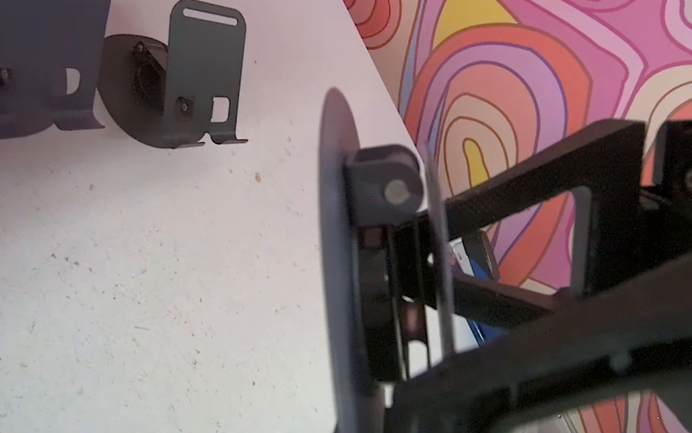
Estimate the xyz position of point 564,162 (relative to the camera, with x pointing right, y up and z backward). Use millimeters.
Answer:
(63, 15, -132)

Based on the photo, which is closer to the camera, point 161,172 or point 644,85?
point 161,172

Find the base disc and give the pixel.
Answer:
(341, 290)

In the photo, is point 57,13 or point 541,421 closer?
point 541,421

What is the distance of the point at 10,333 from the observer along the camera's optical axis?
218 mm

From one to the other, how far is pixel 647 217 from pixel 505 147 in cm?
52.6

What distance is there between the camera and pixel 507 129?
631mm

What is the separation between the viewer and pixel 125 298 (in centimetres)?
26.4

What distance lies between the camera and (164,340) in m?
0.274

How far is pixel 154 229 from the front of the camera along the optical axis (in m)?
0.292

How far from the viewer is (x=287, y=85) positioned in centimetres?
45.6

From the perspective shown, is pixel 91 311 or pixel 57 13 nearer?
pixel 57 13

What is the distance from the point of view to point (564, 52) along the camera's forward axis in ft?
1.865

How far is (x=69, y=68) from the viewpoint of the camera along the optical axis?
23.3 centimetres

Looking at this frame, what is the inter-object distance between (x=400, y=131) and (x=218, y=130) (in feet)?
1.146

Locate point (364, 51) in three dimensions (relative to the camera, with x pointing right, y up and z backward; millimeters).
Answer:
(25, 210, -615)

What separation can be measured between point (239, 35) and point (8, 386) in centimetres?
21.7

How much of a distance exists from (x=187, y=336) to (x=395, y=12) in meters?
0.534
